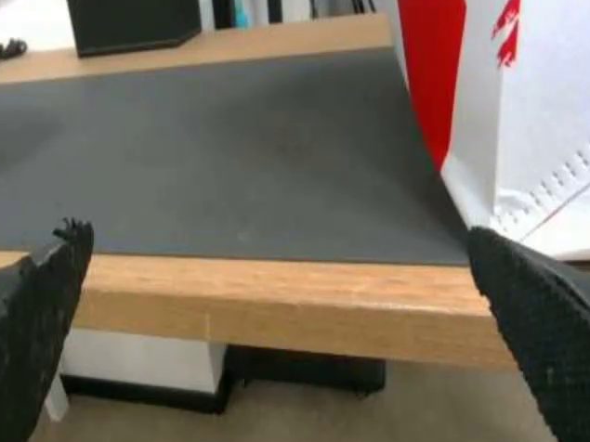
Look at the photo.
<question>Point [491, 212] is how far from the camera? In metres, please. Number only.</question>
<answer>0.229</answer>
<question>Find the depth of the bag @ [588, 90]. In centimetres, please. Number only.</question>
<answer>20.5</answer>
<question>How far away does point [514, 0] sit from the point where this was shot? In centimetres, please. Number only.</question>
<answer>20.0</answer>
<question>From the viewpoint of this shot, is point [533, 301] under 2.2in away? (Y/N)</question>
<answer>N</answer>
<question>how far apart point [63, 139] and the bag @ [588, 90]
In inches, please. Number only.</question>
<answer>17.4</answer>
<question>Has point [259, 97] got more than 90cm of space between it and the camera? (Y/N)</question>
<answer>N</answer>
